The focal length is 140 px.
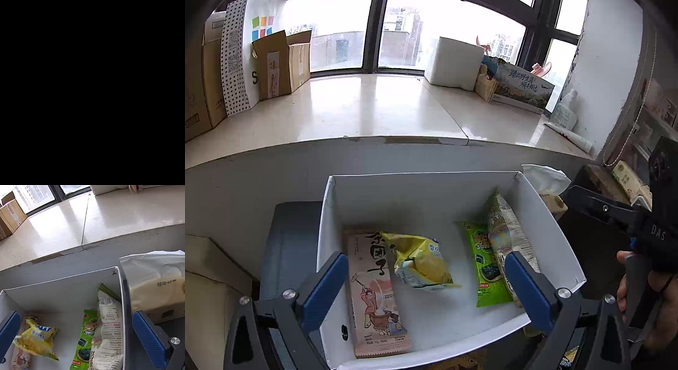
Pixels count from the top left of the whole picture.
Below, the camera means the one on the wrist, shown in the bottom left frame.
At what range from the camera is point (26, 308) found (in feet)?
1.11

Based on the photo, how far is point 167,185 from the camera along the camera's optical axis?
39.3 cm

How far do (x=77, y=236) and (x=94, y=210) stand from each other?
0.491 ft

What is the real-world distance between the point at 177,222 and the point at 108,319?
24.2 cm

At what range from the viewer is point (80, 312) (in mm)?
314

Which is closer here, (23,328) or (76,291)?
(76,291)

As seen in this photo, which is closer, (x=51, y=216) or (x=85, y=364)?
(x=85, y=364)

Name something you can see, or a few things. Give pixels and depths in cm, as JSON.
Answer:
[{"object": "tissue pack", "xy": [164, 290], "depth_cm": 20.6}]

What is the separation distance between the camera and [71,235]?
0.33 metres

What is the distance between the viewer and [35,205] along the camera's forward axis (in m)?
0.74

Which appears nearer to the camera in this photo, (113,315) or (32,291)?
(113,315)

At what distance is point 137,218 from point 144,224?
3.7cm

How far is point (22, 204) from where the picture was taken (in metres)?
0.72

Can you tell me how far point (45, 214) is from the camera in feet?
2.01

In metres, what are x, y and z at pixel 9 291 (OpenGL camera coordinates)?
(-0.204, -0.037, -0.293)

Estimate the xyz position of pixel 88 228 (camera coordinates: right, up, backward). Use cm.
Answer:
(-0.7, 12.2, -32.9)

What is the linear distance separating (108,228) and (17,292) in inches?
10.30

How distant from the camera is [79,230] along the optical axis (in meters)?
0.34
